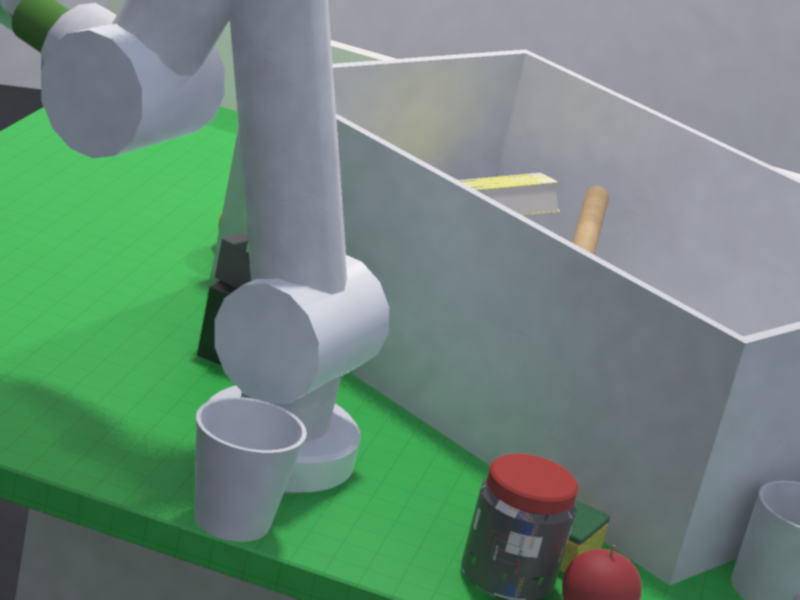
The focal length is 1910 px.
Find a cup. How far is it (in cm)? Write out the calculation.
Pixel: (240, 474)
Edges: (247, 540), (251, 399)
Span in the image = sqrt((251 - 247)**2 + (540 - 399)**2) = 141 px
Real span ~ 11.1 cm
Depth = focal length * real span / span in the image = 1910 * 11.1 / 141 = 150.4 cm
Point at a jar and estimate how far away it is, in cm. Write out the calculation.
Pixel: (520, 527)
Edges: (473, 515), (567, 540)
Span in the image = sqrt((567 - 473)**2 + (540 - 515)**2) = 97 px
Real span ~ 7.4 cm
Depth = focal length * real span / span in the image = 1910 * 7.4 / 97 = 145.7 cm
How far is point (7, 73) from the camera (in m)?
4.891
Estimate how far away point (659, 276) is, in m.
1.997
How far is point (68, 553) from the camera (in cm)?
268.2
